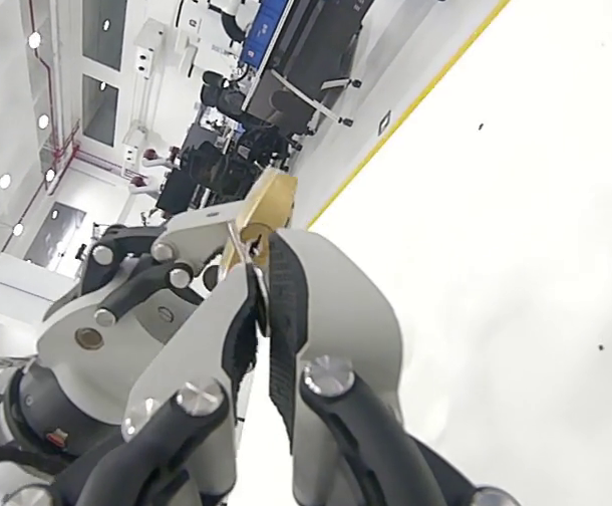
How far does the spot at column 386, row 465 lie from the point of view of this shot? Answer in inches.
The spot at column 386, row 465 sits about 2.9 in away.
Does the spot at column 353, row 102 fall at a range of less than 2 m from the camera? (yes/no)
no
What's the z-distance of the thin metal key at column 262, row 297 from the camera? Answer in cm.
I'd say 12.0 cm.
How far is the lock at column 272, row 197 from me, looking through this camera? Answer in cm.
Somewhere near 16.1 cm.
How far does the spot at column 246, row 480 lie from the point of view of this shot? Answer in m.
0.513 m, roughly.
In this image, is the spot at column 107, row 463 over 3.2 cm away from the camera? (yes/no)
yes
